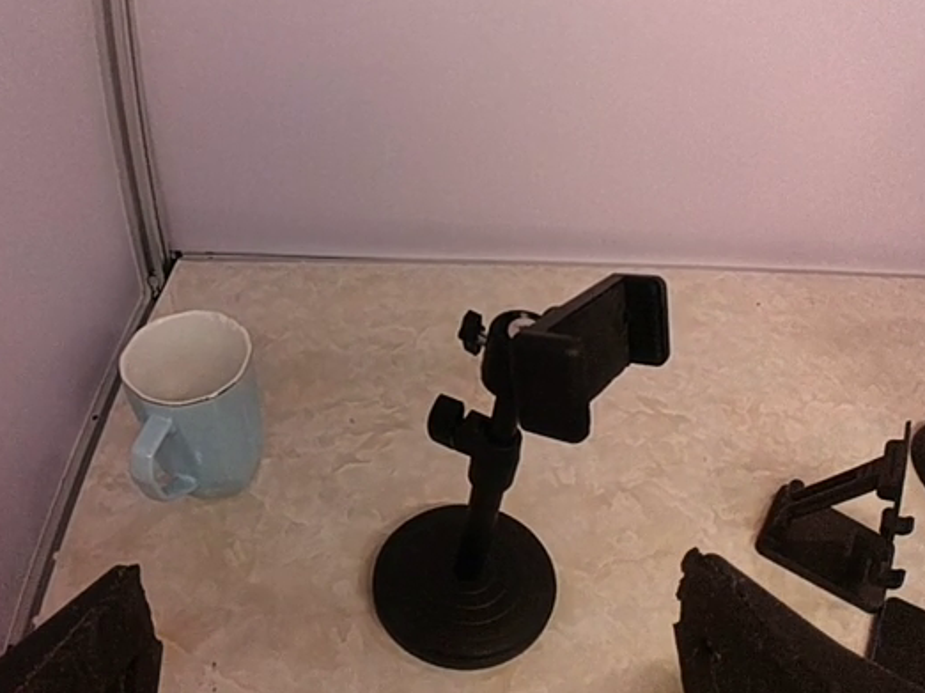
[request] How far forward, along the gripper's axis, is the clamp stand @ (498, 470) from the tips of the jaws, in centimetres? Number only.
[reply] 15
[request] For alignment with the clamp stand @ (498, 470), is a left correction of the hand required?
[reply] No
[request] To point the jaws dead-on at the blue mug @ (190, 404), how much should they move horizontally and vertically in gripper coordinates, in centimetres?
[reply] left 12 / down 11
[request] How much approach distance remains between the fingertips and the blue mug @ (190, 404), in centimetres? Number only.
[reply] 20
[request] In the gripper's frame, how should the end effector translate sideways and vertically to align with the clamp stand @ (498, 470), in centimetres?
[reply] right 4 / down 11
